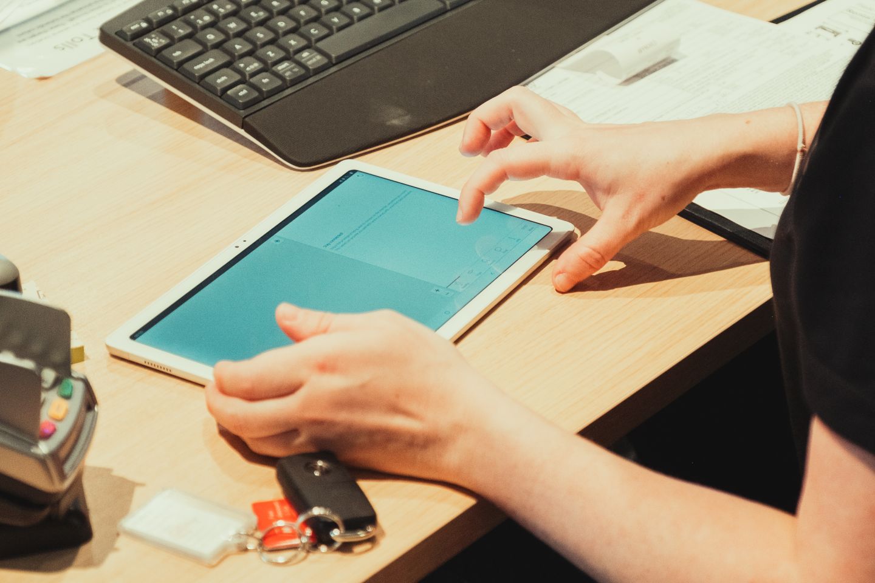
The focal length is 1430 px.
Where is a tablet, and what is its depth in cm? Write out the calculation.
Position in the image: (341, 269)
Opposite edges: (107, 339), (569, 224)
Apparent span = √((569 − 107)² + (339 − 224)²) = 476 px
Physical span ≈ 28.4 cm
Distance = focal length × physical span / apparent span = 1430 × 28.4 / 476 = 85.3 cm
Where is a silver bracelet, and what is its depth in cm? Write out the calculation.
Position in the image: (799, 149)
Opposite edges: (789, 195), (798, 105)
Apparent span = √((798 − 789)² + (195 − 105)²) = 90 px
Physical span ≈ 5.6 cm
Distance = focal length × physical span / apparent span = 1430 × 5.6 / 90 = 89.0 cm
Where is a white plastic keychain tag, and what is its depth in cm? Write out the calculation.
Position in the image: (191, 526)
Opposite edges: (126, 517), (252, 531)
Apparent span = √((252 − 126)² + (531 − 517)²) = 127 px
Physical span ≈ 6.3 cm
Distance = focal length × physical span / apparent span = 1430 × 6.3 / 127 = 70.9 cm
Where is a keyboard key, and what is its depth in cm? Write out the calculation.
Position in the image: (205, 65)
Opposite edges: (182, 73), (226, 55)
Apparent span = √((226 − 182)² + (73 − 55)²) = 48 px
Physical span ≈ 3.4 cm
Distance = focal length × physical span / apparent span = 1430 × 3.4 / 48 = 101.3 cm
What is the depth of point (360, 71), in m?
1.02
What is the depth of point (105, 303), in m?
0.84
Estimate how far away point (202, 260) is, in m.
0.87
